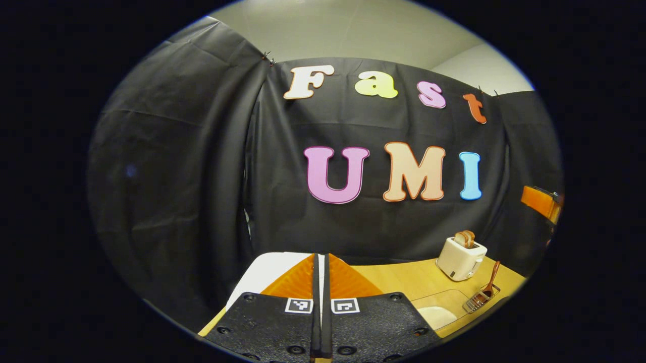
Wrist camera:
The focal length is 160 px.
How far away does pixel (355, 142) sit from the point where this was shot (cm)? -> about 69.7 cm
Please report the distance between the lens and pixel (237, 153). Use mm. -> about 662 mm
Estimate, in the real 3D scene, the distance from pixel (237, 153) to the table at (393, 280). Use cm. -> about 88.4 cm
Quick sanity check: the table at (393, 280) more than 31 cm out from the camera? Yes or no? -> yes
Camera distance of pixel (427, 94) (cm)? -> about 61.4 cm
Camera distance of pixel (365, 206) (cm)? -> about 67.9 cm
